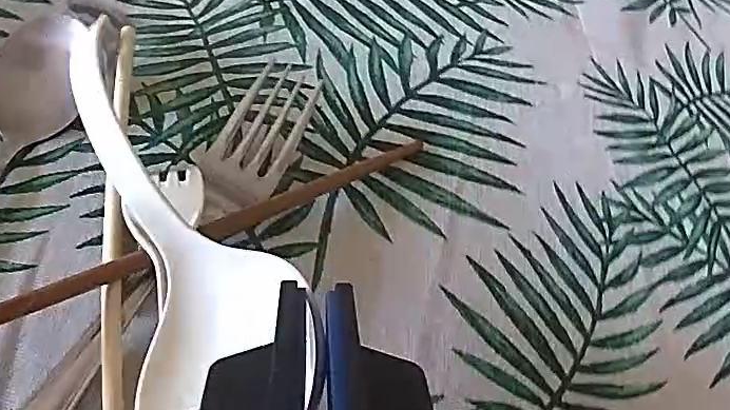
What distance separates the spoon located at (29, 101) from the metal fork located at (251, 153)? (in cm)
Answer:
Best guess: 8.5 cm.
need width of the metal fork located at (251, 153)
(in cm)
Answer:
2.9 cm wide.
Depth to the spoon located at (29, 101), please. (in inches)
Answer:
Roughly 8.7 in.
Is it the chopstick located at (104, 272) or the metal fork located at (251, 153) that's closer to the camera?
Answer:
The chopstick is closer.
